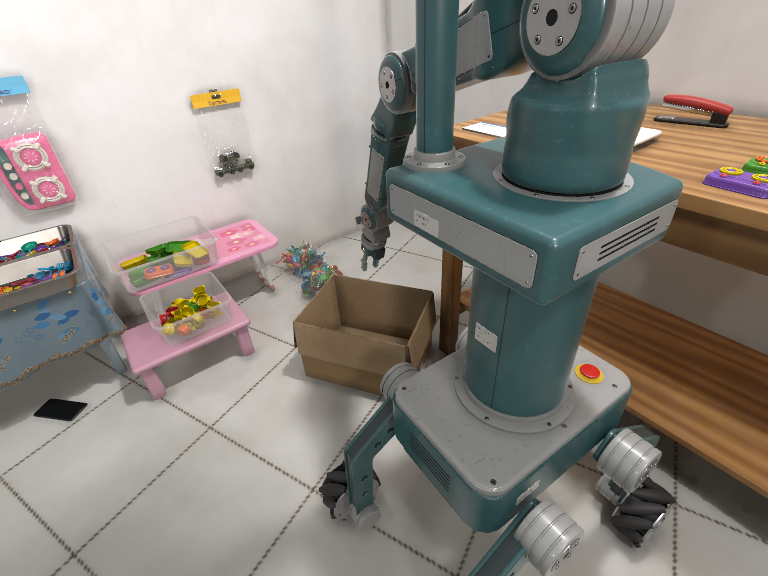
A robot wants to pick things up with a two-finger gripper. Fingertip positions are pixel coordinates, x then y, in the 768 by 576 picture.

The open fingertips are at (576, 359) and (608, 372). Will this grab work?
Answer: No

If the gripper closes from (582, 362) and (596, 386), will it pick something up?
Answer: Yes

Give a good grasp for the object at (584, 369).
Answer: [[572, 368], [606, 380]]

